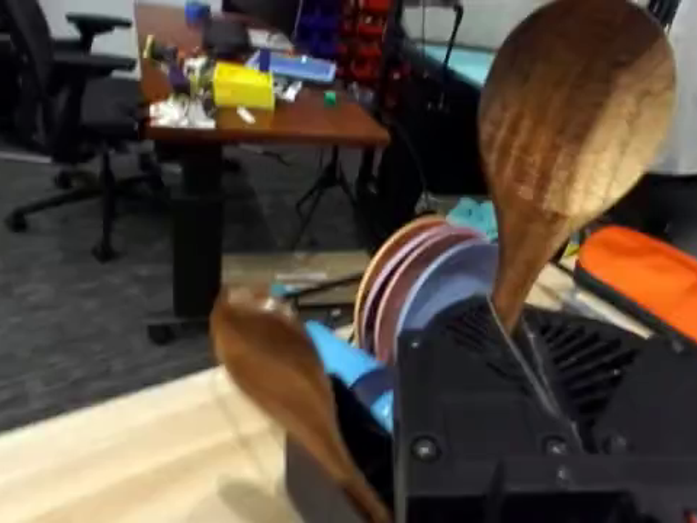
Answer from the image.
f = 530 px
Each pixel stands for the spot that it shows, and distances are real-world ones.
(1) Straight-line distance, point (391, 83) to point (41, 407)?
Solution: 1.80m.
(2) What's the extra depth of point (41, 407) beyond point (256, 366)?
Solution: 1.26m.
(3) I want to know how far point (256, 366) is from point (47, 234).
Solution: 2.31m.
(4) What is the direct line distance between point (22, 483) and point (174, 366)?
Solution: 1.37m.
(5) Need depth of point (174, 366) from the camera.
Solution: 1.76m.
(6) How big is the depth gap between point (47, 234) and point (22, 483)?
Solution: 1.84m.
